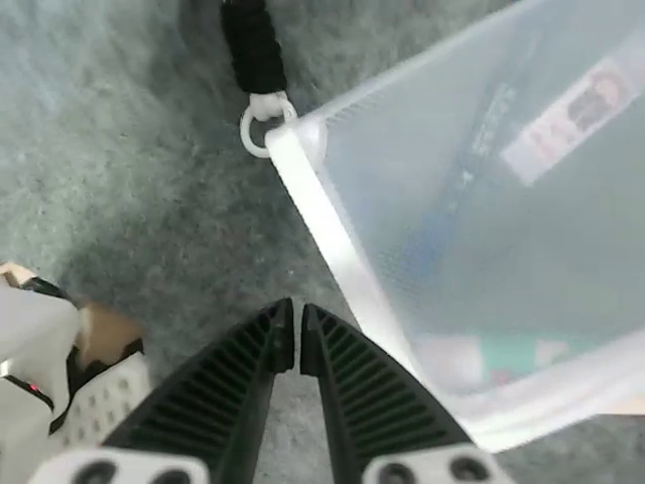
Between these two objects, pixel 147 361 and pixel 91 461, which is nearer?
pixel 91 461

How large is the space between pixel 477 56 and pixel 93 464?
161 mm

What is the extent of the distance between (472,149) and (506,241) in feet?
0.121

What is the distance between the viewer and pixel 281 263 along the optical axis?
0.185 meters

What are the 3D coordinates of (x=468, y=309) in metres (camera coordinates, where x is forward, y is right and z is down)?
(0.178, 0.053, 0.026)

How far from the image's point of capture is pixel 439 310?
0.179 meters

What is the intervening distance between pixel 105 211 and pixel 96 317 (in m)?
0.046

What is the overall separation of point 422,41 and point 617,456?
6.96 inches

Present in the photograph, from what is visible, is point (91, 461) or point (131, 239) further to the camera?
point (131, 239)

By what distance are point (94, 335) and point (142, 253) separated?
0.139 ft

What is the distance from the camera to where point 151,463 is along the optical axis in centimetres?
7.1

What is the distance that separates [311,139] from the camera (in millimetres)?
174

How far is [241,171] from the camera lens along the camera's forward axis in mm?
180

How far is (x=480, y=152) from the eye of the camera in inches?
6.55

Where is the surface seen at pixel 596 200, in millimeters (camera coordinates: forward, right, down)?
(164, 95, -15)

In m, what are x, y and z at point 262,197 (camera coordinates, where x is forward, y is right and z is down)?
(0.181, -0.027, -0.018)

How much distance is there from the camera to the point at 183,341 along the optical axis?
197 mm

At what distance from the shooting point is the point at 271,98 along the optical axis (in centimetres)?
17.4

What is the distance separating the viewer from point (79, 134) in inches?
7.42

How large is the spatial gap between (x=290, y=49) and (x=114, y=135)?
80mm
